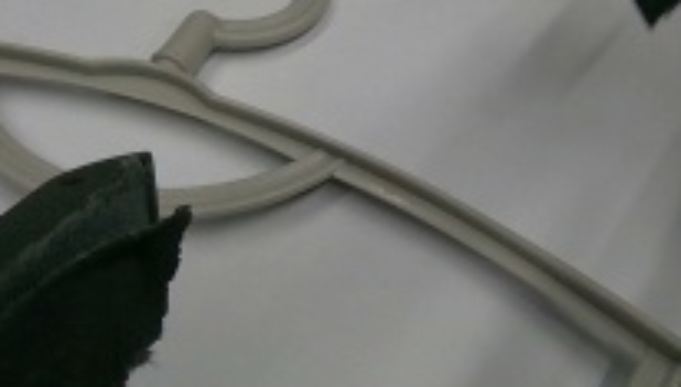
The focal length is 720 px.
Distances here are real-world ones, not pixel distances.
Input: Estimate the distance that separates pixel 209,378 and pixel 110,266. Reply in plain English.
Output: About 101mm.
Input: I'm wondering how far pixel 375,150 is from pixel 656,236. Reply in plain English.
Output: Just about 87mm.
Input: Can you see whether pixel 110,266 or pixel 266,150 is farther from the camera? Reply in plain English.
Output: Pixel 266,150 is more distant.
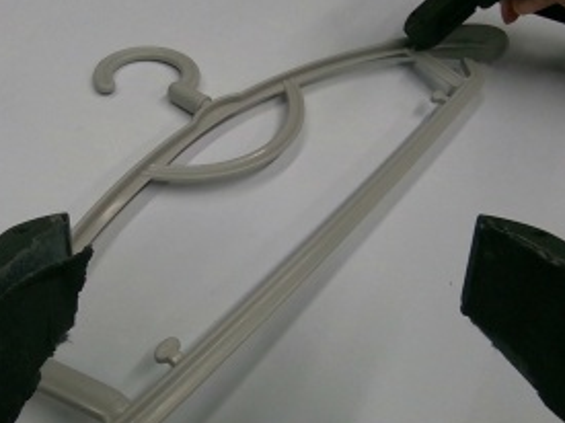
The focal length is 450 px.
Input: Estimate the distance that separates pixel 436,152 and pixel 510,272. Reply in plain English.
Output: About 200mm.
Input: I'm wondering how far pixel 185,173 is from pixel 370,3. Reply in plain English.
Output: Just about 266mm.
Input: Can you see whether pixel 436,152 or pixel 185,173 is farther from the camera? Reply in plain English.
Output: Pixel 436,152 is more distant.
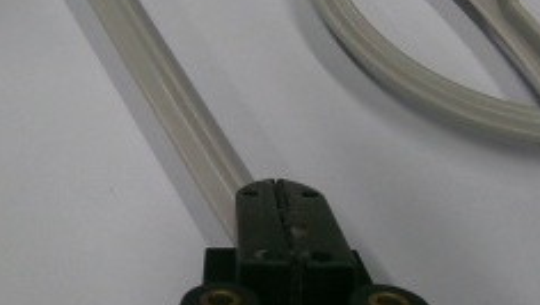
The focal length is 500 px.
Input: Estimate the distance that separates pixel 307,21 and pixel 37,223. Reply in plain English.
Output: About 98mm.
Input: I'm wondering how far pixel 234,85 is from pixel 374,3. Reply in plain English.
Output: Just about 52mm.
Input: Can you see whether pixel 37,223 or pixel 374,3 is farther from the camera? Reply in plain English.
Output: Pixel 374,3 is more distant.
